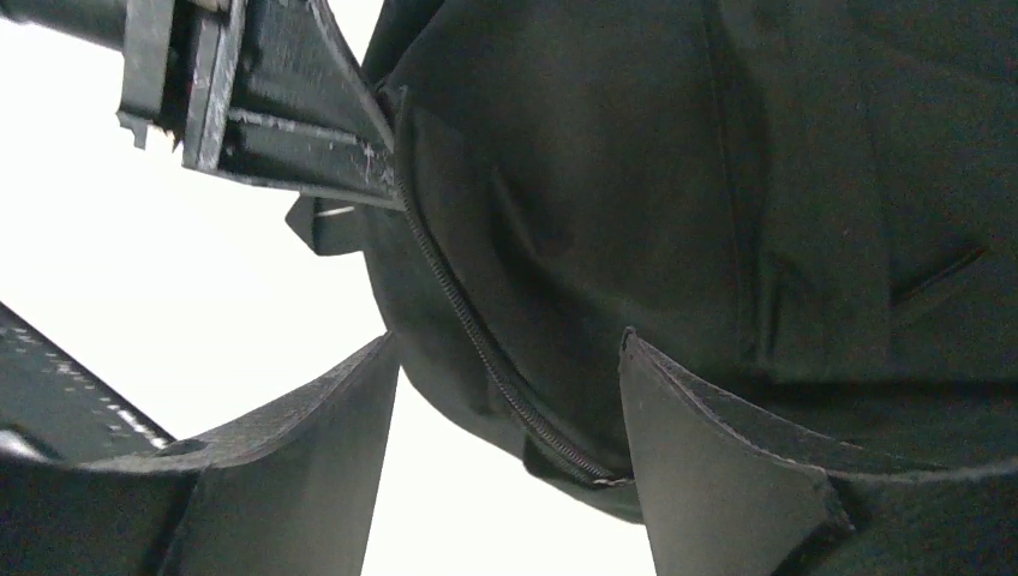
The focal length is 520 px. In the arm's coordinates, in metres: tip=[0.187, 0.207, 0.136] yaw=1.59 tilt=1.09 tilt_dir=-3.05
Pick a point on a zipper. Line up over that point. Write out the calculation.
Zipper: at (556, 447)
Going straight down, the gripper lands at: (529, 359)
Error right in the picture ≈ 0.009 m
Error up in the picture ≈ -0.034 m
Picture right, in the arm's axes = (cos(yaw), sin(yaw)) = (cos(1.59), sin(1.59)) = (-0.019, 1.000)
Picture up, in the arm's axes = (-sin(yaw), cos(yaw)) = (-1.000, -0.019)
Move = error right · picture right + error up · picture up = 0.009 · (-0.019, 1.000) + (-0.034) · (-1.000, -0.019) = (0.034, 0.010) m
New position = tip + move = (0.187, 0.207) + (0.034, 0.010) = (0.221, 0.217) m
Length of the move = √(0.034² + 0.010²) = 0.035 m
Lined up already (within 0.02 m)? 0.035 ≥ 0.02, so no
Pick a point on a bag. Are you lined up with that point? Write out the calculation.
Bag: at (708, 174)
Going straight down, the gripper lands at: (529, 359)
Error right in the picture ≈ 0.079 m
Error up in the picture ≈ 0.082 m
Picture right, in the arm's axes = (cos(yaw), sin(yaw)) = (cos(1.59), sin(1.59)) = (-0.019, 1.000)
Picture up, in the arm's axes = (-sin(yaw), cos(yaw)) = (-1.000, -0.019)
Move = error right · picture right + error up · picture up = 0.079 · (-0.019, 1.000) + 0.082 · (-1.000, -0.019) = (-0.084, 0.077) m
New position = tip + move = (0.187, 0.207) + (-0.084, 0.077) = (0.103, 0.284) m
Length of the move = √((-0.084)² + 0.077²) = 0.114 m
Lined up (within 0.02 m)? 0.114 ≥ 0.02, so no
